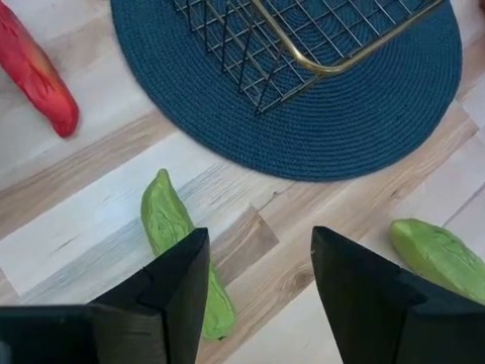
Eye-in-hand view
Which way should I slide the crop box to centre the cucumber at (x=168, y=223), right or left? -> Left
If you covered the right half of this photo with your hand, would most of the cucumber still be visible? -> Yes
